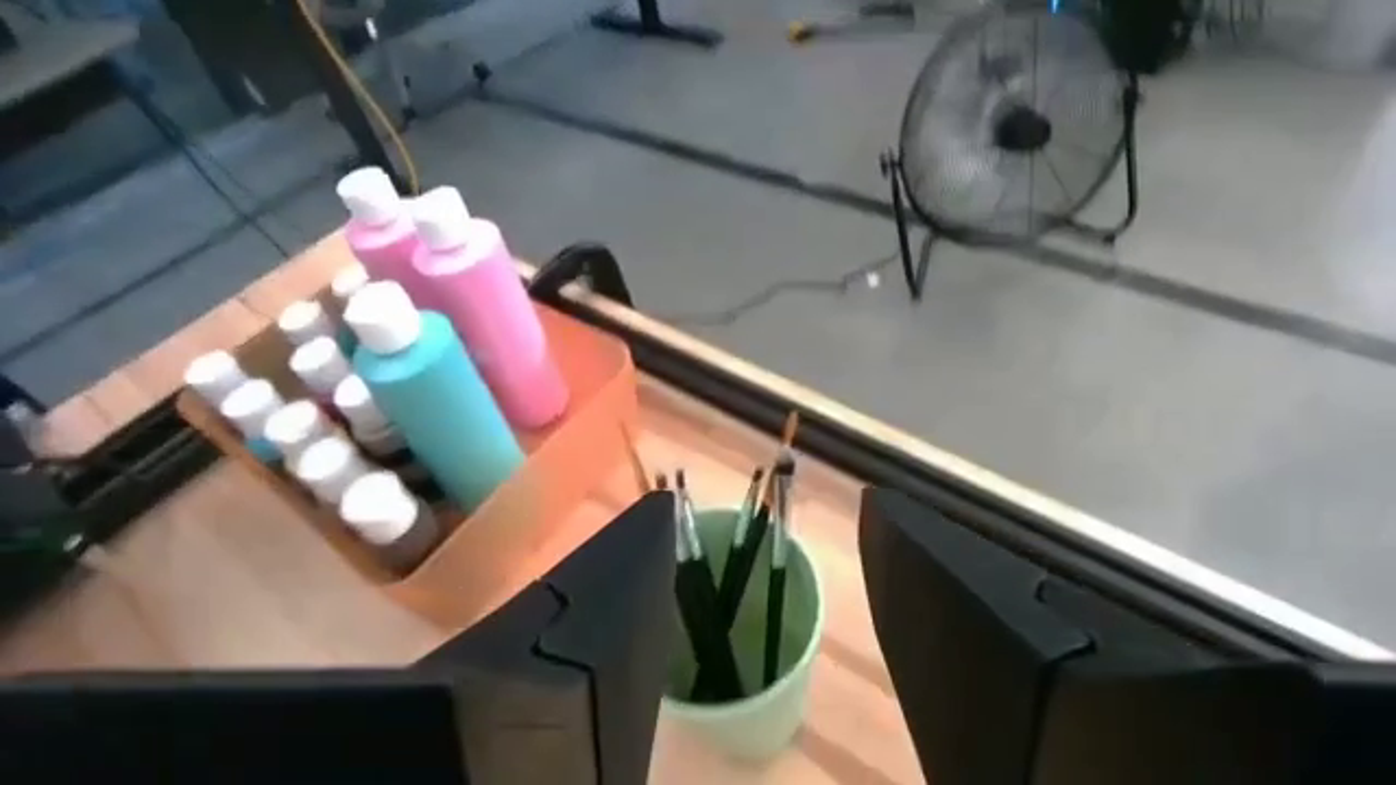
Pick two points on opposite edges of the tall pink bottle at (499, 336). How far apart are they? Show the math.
Real span ≈ 16.3 cm
Endpoints: (428, 192), (544, 425)
Span in pixels = √((544 - 428)² + (425 - 192)²) = 260 px
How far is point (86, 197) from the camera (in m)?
2.749
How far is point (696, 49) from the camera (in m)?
2.854
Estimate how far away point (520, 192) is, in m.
2.341
